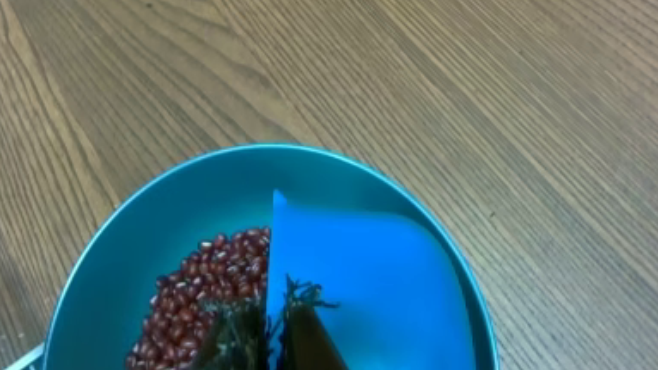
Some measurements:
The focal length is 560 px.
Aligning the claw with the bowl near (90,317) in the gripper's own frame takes 8.1 centimeters to the left and 9.9 centimeters down.
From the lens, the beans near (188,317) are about 25.6 centimeters away.
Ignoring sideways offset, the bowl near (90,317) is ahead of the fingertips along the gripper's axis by 10.5 centimeters.
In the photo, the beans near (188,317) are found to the left of the gripper.
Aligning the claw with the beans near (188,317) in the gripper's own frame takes 4.4 centimeters to the left and 11.7 centimeters down.
